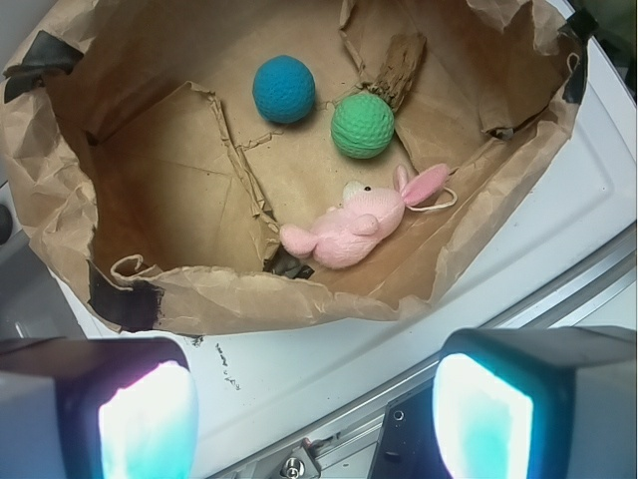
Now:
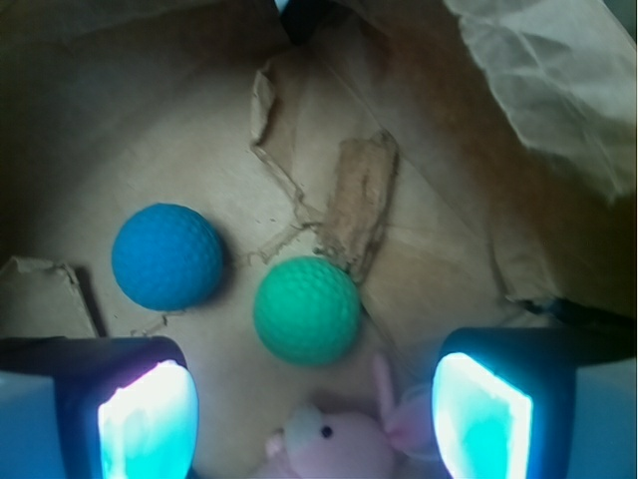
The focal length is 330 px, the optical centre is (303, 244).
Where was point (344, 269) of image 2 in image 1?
[387, 102]
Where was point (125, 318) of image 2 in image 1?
[245, 134]
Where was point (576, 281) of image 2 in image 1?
[519, 111]
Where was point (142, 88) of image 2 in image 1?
out of view
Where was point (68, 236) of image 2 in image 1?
[212, 81]
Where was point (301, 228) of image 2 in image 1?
[361, 87]
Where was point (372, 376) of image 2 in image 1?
[395, 178]
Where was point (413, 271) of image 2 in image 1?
[428, 119]
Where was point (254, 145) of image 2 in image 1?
[340, 29]
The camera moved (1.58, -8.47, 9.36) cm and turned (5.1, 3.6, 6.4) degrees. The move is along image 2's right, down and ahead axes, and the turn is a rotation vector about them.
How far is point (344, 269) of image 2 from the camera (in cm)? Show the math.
Same point in image 1: (387, 102)
Lens distortion: small
With the camera's turn undone = (387, 102) rotated by (-5.1, -3.6, -6.4) degrees = (349, 130)
Disparity in y = 130 − 269 = -139 px
Pixels from centre = 130 − 244 = -114 px
Depth = (focal length × move down − pixels from centre × move ahead) / disparity = (330 × (-8.47) − (-114) × 9.36) / (-139) = (-2795.1 − (-1067.04)) / (-139) = -1728.06 / (-139) = 12.4 cm
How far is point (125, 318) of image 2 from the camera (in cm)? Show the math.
Same point in image 1: (245, 134)
Lens distortion: small
With the camera's turn undone = (245, 134) rotated by (-5.1, -3.6, -6.4) degrees = (215, 173)
Disparity in y = 173 − 318 = -145 px
Pixels from centre = 173 − 244 = -71 px
Depth = (focal length × move down − pixels from centre × move ahead) / disparity = (330 × (-8.47) − (-71) × 9.36) / (-145) = (-2795.1 − (-664.56)) / (-145) = -2130.54 / (-145) = 14.7 cm
